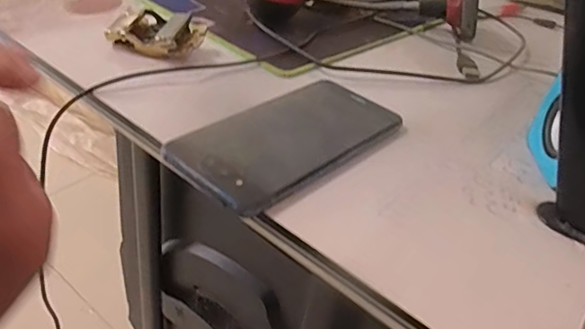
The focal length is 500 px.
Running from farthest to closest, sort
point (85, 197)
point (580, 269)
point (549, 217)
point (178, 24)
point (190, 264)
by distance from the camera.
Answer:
point (85, 197)
point (190, 264)
point (178, 24)
point (549, 217)
point (580, 269)

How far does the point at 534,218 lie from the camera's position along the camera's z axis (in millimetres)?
287

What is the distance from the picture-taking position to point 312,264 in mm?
248

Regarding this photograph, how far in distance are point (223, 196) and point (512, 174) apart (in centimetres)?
18.6

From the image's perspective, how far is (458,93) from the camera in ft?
1.348

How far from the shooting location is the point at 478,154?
0.334m

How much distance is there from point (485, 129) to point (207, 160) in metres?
0.205

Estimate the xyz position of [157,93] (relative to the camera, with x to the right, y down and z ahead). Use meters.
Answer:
(-0.098, -0.052, 0.362)

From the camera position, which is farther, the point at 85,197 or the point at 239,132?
the point at 85,197

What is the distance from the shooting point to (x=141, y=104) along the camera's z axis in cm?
36.0

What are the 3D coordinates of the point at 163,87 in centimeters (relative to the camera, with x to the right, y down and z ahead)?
(-9.5, -5.6, 36.2)

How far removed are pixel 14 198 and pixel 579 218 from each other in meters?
0.282

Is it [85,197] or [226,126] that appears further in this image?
[85,197]

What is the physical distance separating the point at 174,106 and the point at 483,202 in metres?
0.223

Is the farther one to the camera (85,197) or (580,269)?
(85,197)

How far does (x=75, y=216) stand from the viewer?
4.169 feet

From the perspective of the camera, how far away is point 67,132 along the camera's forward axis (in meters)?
1.384

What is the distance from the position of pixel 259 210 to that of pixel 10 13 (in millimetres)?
329

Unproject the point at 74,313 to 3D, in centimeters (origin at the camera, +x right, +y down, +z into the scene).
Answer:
(-44.8, 30.4, 103.5)

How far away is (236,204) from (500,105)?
24.8 cm

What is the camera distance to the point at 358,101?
0.356m

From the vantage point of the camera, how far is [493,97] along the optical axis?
1.337ft

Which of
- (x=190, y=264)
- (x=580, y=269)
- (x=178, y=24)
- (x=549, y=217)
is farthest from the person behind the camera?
(x=190, y=264)
